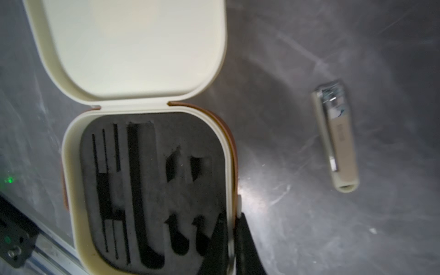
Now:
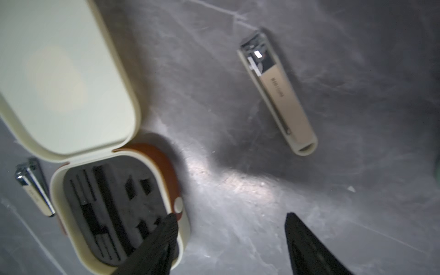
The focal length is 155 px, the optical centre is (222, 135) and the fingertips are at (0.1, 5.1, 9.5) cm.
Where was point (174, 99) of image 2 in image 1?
[243, 112]
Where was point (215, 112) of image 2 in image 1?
[275, 133]
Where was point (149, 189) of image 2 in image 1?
[197, 173]
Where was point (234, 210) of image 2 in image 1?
[265, 219]
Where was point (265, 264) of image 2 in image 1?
[278, 272]
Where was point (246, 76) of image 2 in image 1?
[312, 113]
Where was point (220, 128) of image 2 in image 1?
[275, 147]
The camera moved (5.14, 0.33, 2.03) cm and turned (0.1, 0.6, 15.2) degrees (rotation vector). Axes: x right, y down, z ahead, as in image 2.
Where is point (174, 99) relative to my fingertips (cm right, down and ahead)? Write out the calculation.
In image 1: (243, 112)
Lens distortion: small
Without the rotation = (243, 112) rotated by (-0.1, -0.6, -15.2) degrees = (235, 108)
Shift in x = 235 − 174 = 61 px
Pixels from centre = 235 − 222 = 13 px
Depth = (focal length × move right − pixels from centre × move ahead) / shift = (155 × 5.14 − 13 × 2.03) / 61 = (796.7 − 26.39) / 61 = 770.31 / 61 = 12.6 cm
Right of the camera = (x − centre x) × depth / focal length = (174 − 222) × 12.6 / 155 = -3.9 cm
Down from the camera = (y − centre y) × depth / focal length = (99 − 135) × 12.6 / 155 = -2.9 cm
Offset = (right, down, depth) − fingertips = (-3.9, -2.9, 12.6) − (0.1, 5.1, 9.5) = (-4.0, -8.0, 3.1) cm
Between the fingers? no
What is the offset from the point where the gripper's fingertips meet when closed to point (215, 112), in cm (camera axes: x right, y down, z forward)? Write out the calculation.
In image 1: (275, 133)
Lens distortion: small
Without the rotation = (275, 133) rotated by (-0.1, -0.6, -15.2) degrees = (271, 120)
Shift in x = 271 − 215 = 56 px
Pixels from centre = 271 − 222 = 49 px
Depth = (focal length × move right − pixels from centre × move ahead) / shift = (155 × 5.14 − 49 × 2.03) / 56 = (796.7 − 99.47) / 56 = 697.23 / 56 = 12.5 cm
Right of the camera = (x − centre x) × depth / focal length = (215 − 222) × 12.5 / 155 = -0.6 cm
Down from the camera = (y − centre y) × depth / focal length = (112 − 135) × 12.5 / 155 = -1.9 cm
Offset = (right, down, depth) − fingertips = (-0.6, -1.9, 12.5) − (0.1, 5.1, 9.5) = (-0.7, -7.0, 3.0) cm
Between the fingers? no
